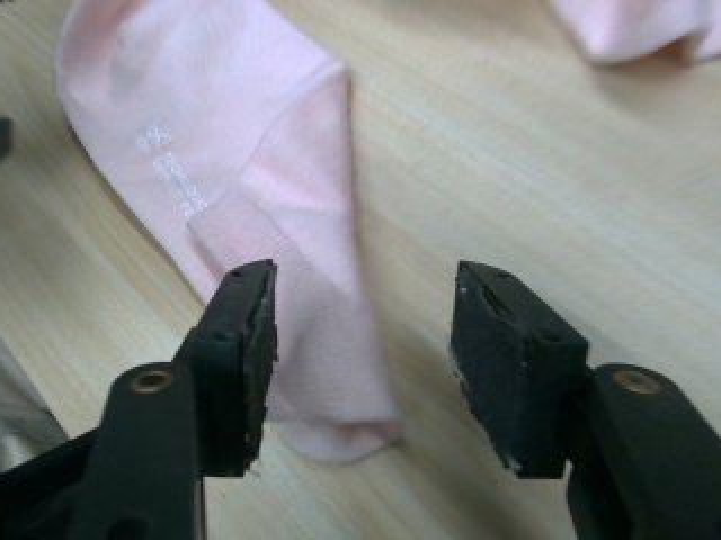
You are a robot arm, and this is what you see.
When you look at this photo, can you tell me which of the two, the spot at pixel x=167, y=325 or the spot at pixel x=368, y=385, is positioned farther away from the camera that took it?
spot at pixel x=167, y=325

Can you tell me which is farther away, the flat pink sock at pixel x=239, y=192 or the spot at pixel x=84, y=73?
spot at pixel x=84, y=73

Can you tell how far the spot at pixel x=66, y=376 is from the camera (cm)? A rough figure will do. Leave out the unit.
14

